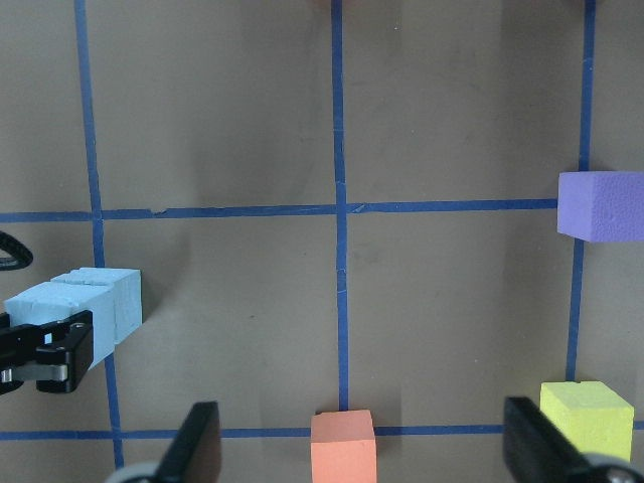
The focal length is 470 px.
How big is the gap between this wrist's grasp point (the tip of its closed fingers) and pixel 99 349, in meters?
0.31

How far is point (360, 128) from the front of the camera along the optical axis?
17.85 inches

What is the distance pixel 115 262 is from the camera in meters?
0.48

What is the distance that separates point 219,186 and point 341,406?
10.27 inches

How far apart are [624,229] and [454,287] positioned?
0.16 m

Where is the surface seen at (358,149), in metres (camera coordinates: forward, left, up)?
(0.456, -0.034, 0.090)

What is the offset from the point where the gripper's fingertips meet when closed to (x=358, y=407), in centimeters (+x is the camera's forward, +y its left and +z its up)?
(33.5, -2.5, -11.7)

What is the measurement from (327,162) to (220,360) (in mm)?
233

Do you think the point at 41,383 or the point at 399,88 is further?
the point at 399,88

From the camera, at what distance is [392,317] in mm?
480

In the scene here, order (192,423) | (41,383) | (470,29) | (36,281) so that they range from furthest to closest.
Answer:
1. (36,281)
2. (470,29)
3. (41,383)
4. (192,423)

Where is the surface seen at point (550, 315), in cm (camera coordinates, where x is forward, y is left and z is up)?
(47.7, -23.1, -7.5)

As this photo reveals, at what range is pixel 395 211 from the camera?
46.5 centimetres

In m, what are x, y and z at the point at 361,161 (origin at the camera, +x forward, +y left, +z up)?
(0.458, -0.037, 0.078)

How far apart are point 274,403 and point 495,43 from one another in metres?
0.42

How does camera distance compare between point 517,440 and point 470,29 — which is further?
point 470,29

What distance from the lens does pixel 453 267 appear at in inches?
18.58

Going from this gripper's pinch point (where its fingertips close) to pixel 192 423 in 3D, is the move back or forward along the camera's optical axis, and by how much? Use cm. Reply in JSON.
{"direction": "back", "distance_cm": 3.0}

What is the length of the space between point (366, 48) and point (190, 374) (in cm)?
37.3

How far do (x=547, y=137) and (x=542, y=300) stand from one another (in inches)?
6.39

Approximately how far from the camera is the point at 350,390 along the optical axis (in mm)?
493

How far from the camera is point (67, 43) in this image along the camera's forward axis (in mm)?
446

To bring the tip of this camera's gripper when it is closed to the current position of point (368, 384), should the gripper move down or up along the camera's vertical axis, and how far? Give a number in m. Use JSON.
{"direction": "down", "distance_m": 0.093}

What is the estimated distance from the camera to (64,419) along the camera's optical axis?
502 mm

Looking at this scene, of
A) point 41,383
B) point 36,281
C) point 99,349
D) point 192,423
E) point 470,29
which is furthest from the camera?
point 36,281

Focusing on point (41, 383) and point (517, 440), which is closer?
point (517, 440)

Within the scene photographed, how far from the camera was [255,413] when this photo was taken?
49.8cm
